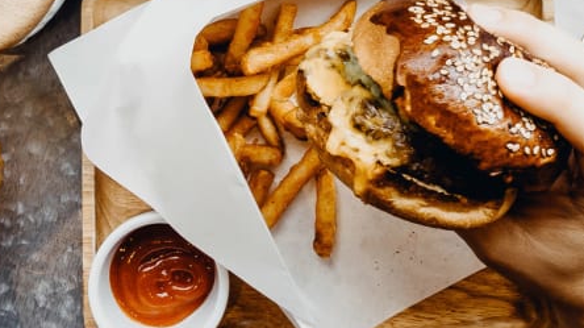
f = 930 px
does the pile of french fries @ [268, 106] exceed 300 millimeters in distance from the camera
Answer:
Yes
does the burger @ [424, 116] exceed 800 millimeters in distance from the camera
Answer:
No
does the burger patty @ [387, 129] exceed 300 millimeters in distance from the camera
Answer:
Yes
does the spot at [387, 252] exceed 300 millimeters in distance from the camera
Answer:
Yes
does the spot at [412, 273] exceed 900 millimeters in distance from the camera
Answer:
No
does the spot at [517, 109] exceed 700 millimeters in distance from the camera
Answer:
No
